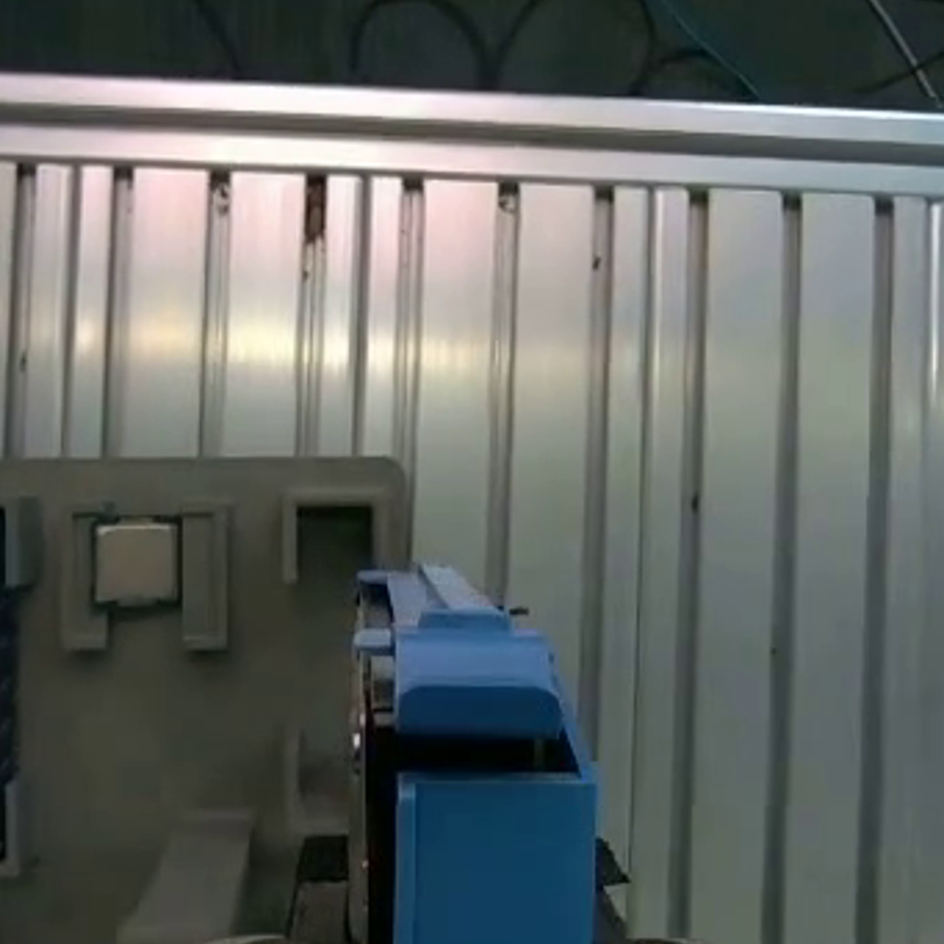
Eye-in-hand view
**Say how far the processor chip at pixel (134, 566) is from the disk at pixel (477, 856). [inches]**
Around 13.3 in, point to point.

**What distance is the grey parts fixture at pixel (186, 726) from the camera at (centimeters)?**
That's 44.0 cm.

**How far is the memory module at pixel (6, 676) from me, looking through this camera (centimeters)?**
43.0 cm or so.

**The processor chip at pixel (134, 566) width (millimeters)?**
Somewhere near 32 mm.

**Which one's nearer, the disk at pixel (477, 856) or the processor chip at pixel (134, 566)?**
Should be the disk.

